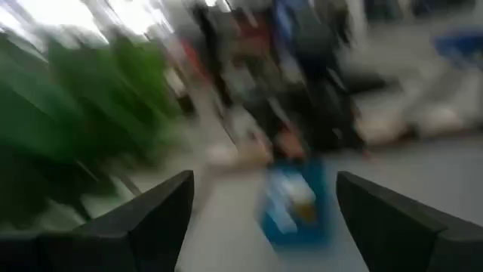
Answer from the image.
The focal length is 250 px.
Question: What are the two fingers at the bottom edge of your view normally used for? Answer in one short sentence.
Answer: They are used for grasping and holding objects.

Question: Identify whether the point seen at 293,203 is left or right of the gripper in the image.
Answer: My answer: right.

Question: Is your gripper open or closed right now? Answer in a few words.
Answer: Open, with fingers apart

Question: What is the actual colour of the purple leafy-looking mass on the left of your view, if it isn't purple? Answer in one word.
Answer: Green

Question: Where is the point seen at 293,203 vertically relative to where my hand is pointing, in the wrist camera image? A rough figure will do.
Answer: 24cm down.

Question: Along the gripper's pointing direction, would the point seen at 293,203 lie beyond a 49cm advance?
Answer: no

